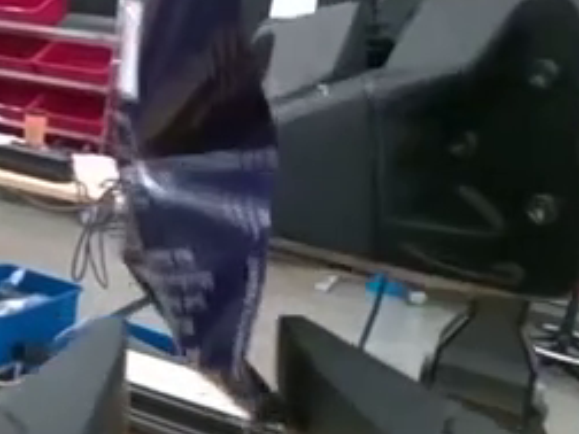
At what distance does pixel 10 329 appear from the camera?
2507 mm

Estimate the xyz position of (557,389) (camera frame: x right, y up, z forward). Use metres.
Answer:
(1.116, -0.742, 3.466)

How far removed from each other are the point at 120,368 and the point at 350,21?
0.104 m

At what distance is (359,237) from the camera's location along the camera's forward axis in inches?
5.09

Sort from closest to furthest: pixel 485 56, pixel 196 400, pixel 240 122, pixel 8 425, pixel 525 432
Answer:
pixel 8 425
pixel 240 122
pixel 485 56
pixel 525 432
pixel 196 400

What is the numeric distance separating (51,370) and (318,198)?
0.185ft

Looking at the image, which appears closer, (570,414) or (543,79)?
(543,79)

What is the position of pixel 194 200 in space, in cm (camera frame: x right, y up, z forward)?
(-1.2, 0.2, 9.5)

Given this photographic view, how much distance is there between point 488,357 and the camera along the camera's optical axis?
565mm

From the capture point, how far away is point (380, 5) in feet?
0.588

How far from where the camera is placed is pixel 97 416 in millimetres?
74

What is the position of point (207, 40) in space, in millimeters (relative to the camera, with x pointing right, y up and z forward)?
(-10, 21, 89)

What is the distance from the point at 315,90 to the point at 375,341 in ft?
11.116

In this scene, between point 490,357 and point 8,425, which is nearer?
point 8,425

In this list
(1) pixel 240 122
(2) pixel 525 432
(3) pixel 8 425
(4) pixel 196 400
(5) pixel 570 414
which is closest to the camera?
(3) pixel 8 425

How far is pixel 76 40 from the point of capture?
15.494 feet

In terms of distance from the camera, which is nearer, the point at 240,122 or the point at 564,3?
the point at 240,122

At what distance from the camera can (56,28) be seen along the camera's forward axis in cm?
475.2

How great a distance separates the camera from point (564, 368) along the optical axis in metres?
3.631

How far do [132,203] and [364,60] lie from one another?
8.3 cm

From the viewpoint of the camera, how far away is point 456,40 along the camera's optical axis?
0.145 metres

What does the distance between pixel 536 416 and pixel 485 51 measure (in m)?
0.476

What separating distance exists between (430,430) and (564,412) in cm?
342.9
